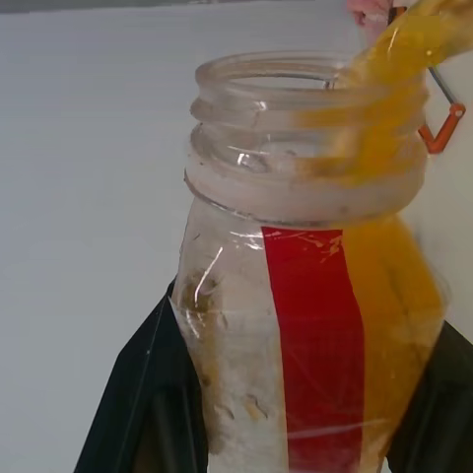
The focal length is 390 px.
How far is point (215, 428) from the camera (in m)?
0.07
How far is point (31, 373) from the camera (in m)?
0.46
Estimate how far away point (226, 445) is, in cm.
7.2
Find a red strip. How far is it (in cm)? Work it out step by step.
Position in the image: (316, 401)
Opposite edges: (282, 353), (362, 344)
Size in the image = sqrt((362 - 282)^2 + (353 - 344)^2) = 81 px
Real size ≈ 1.3 cm
Distance = focal length * real size / size in the image = 390 * 1.3 / 81 = 6.3 cm
